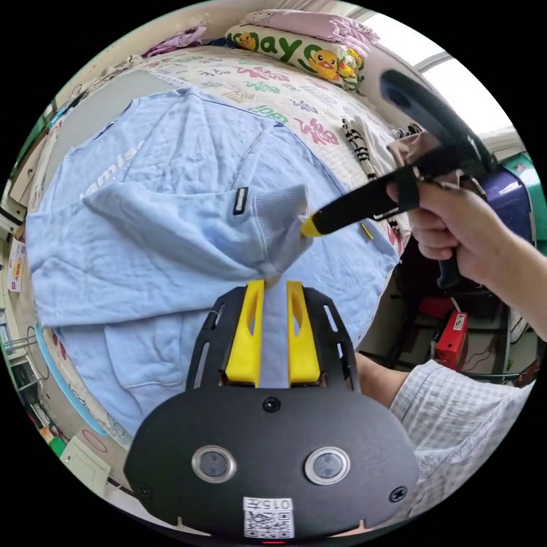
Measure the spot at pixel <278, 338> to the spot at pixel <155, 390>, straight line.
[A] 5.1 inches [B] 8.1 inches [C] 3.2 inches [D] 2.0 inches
[B]
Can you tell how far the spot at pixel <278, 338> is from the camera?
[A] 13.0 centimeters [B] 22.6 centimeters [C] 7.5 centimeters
[B]
